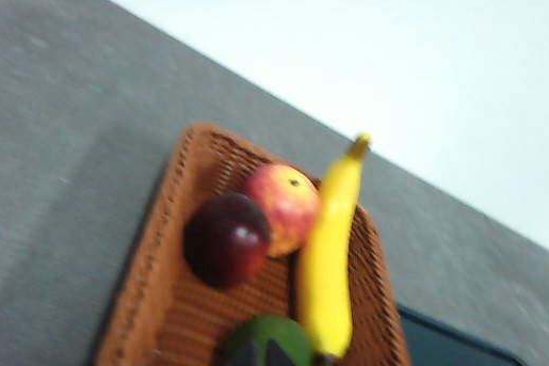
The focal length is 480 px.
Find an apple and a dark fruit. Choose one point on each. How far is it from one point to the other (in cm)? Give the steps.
Apple: at (286, 194), depth ≈ 37.5 cm
Dark fruit: at (226, 237), depth ≈ 32.8 cm
Offset across the image ≈ 5.4 cm
Depth offset = 37.5 − 32.8 = 4.7 cm
Total distance = √(offset across the image² + depth offset²) = √(5.4² + 4.7²) = 7.2 cm
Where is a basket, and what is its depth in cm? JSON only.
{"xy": [170, 322], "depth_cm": 31.8}
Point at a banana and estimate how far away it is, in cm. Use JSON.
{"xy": [323, 301], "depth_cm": 35.6}
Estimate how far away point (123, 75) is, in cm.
54.3
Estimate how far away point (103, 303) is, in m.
0.311
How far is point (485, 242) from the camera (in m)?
0.768
